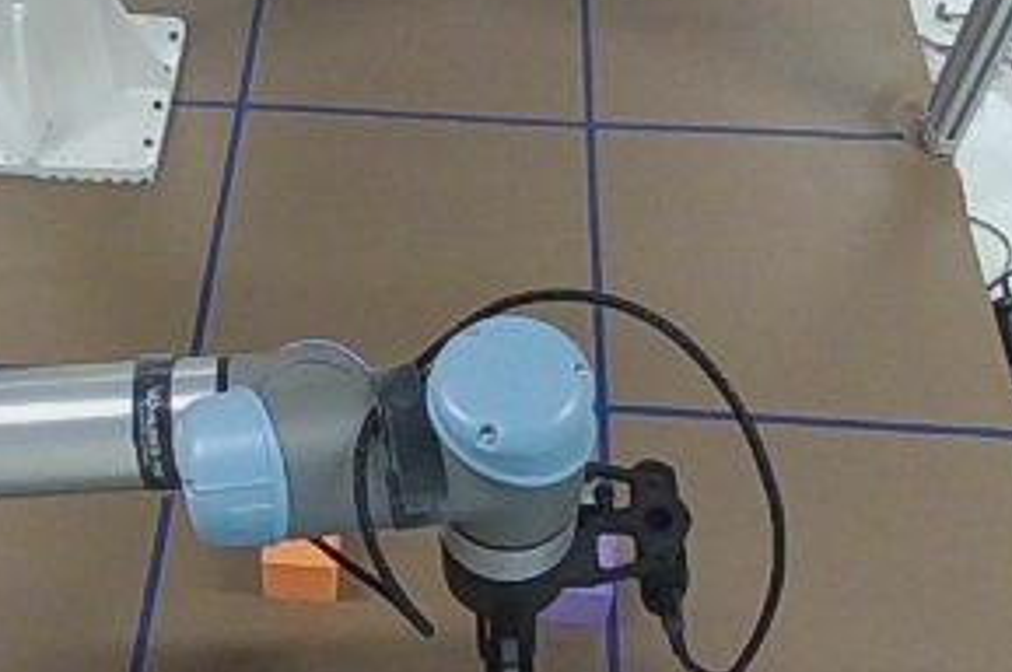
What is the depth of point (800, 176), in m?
1.42
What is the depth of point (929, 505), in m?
1.17
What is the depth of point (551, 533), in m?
0.65
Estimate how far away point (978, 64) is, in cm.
132.8
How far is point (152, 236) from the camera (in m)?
1.36
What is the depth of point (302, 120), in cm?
146.3
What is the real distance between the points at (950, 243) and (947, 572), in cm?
40.4
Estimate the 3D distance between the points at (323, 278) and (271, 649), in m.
0.42
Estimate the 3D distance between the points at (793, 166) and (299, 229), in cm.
55.3
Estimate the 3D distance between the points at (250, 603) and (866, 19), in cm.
106.7
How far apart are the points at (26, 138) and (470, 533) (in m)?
0.95
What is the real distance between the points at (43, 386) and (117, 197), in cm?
71.2
